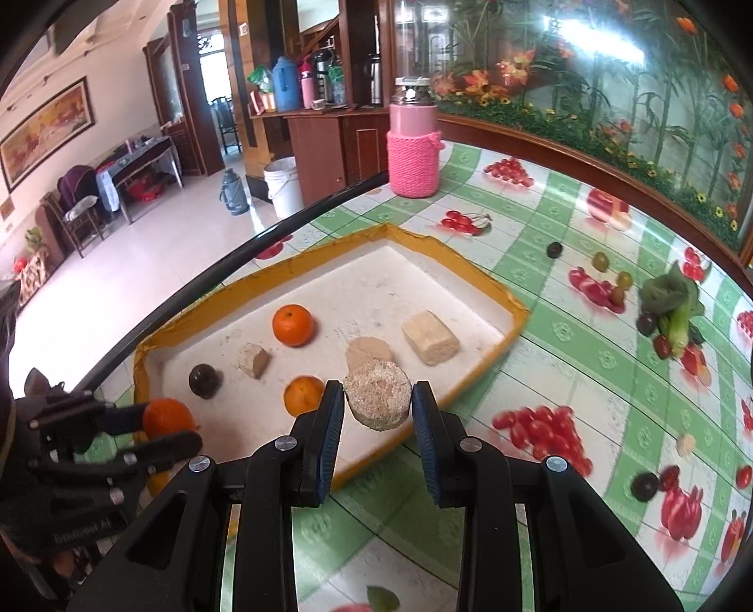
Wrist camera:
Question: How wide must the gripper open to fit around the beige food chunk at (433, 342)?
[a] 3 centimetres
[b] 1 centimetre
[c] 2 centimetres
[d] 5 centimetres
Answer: a

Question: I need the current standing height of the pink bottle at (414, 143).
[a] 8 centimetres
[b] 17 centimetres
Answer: b

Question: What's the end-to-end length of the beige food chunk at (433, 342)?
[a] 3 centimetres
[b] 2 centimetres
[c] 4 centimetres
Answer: c

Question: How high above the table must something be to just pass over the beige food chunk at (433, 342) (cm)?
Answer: 3 centimetres

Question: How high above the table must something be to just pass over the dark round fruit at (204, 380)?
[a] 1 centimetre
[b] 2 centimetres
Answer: b

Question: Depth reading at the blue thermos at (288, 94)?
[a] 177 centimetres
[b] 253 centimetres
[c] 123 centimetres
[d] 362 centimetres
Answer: c

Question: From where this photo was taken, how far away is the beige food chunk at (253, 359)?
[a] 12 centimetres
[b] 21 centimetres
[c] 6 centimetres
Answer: b

